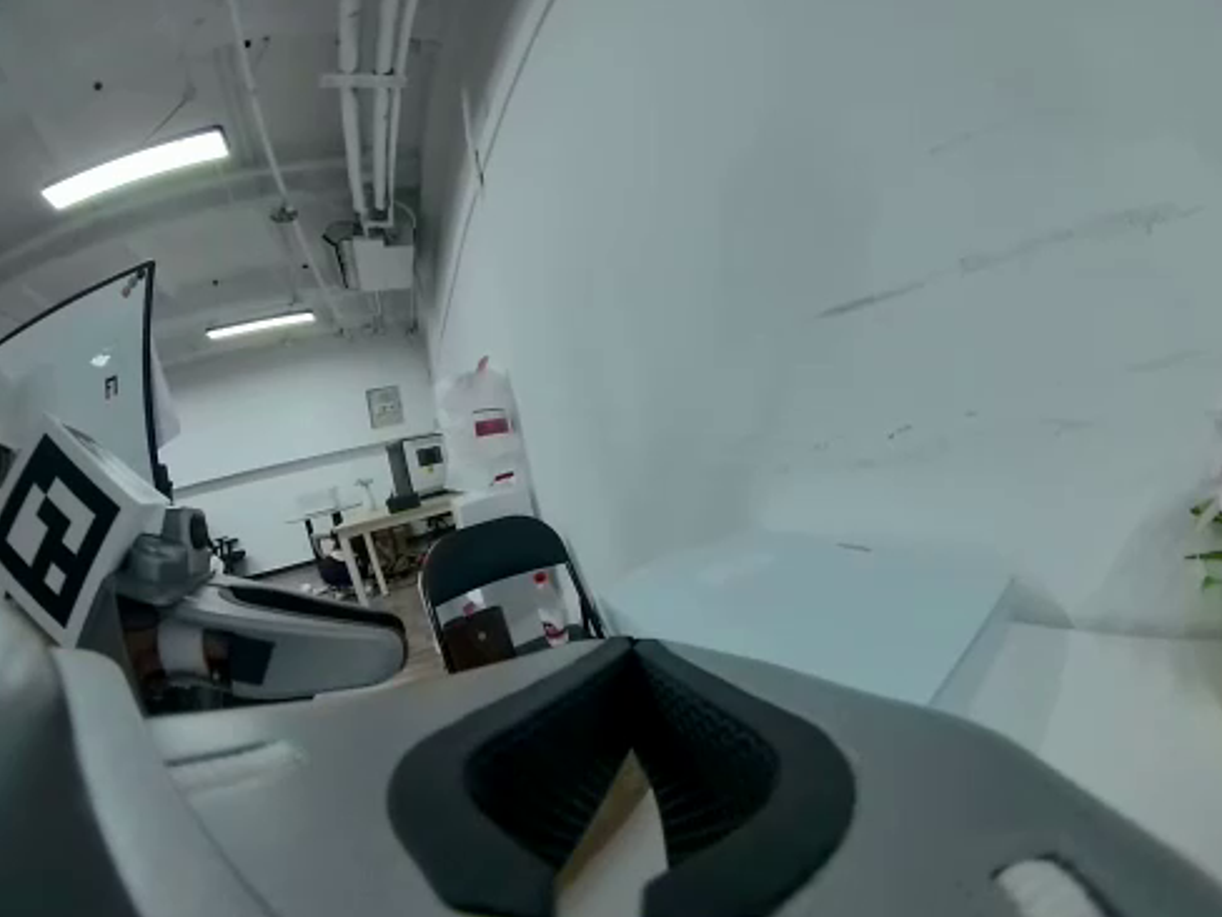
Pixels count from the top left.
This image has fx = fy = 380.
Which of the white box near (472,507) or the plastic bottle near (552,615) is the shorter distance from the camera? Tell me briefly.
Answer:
Should be the plastic bottle.
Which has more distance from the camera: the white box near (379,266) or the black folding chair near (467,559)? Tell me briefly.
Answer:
I think the white box.
